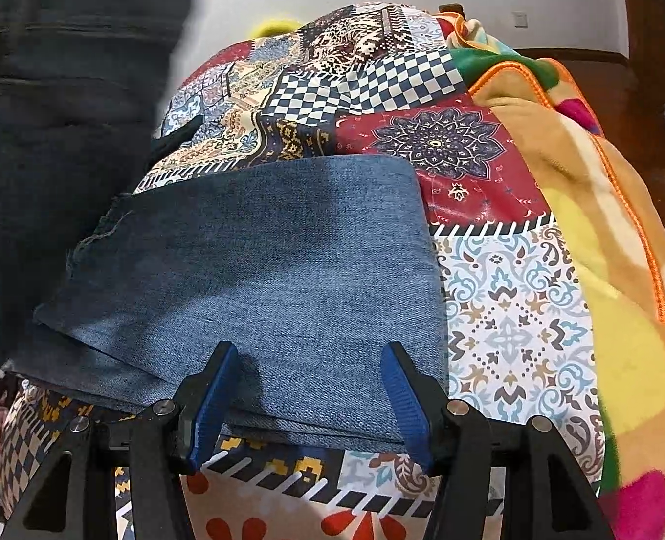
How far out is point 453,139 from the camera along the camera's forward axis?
0.771ft

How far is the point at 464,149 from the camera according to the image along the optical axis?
224 millimetres

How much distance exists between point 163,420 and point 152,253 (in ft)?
0.463

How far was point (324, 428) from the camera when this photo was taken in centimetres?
10.3

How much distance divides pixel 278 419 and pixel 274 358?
26mm

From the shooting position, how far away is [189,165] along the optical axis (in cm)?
28.9

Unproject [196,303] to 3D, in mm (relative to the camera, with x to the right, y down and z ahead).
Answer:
(-69, 17, 142)

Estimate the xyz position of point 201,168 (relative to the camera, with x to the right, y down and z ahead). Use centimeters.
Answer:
(-13.4, -10.7, 28.2)

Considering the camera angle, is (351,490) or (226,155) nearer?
(351,490)

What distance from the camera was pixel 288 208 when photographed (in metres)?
0.172

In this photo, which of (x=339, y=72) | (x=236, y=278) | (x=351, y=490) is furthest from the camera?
(x=339, y=72)

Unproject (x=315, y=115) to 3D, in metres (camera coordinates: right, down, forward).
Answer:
(-0.017, -0.177, 0.315)

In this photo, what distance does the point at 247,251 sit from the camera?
161mm

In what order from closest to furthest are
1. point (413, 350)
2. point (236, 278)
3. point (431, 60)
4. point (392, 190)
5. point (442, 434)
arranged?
point (442, 434)
point (413, 350)
point (236, 278)
point (392, 190)
point (431, 60)

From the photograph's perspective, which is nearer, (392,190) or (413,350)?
(413,350)

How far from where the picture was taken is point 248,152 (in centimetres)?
28.7

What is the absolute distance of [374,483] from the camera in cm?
9.4

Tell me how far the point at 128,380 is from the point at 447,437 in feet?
0.447

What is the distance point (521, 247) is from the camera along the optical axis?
0.526ft

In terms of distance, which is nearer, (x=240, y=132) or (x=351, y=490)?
(x=351, y=490)

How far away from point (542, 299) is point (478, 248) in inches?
2.08

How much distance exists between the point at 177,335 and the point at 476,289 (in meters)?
0.157
